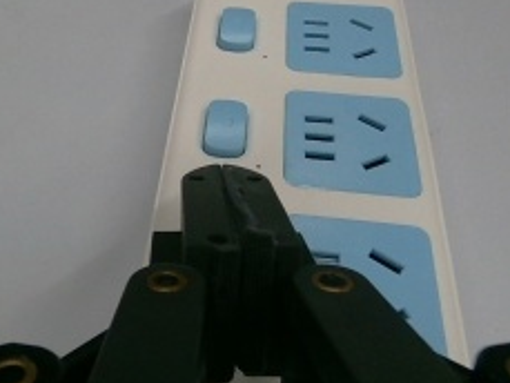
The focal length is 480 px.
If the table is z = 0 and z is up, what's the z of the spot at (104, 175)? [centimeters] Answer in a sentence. Measured up from the table, the spot at (104, 175) is at 0.0 centimetres.
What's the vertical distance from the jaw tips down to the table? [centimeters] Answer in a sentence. The fingertips are 3.1 centimetres off the table.
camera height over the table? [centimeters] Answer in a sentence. The lens's height over the table is 12.9 centimetres.
